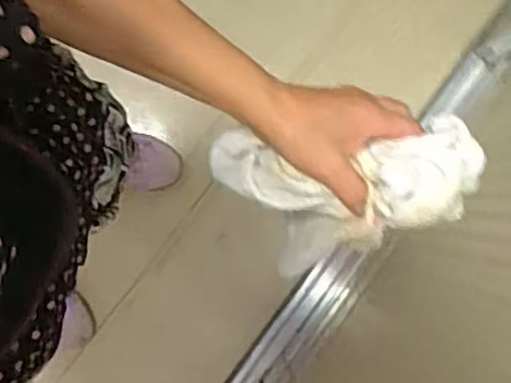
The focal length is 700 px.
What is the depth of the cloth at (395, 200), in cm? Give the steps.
Edges: (211, 174), (486, 155)
Actual span ~ 19.9 cm
Span in pixels = sqrt((486 - 211)**2 + (174 - 155)**2) = 276 px
Distance from the camera = focal length * actual span / span in pixels = 700 * 19.9 / 276 = 50.5 cm
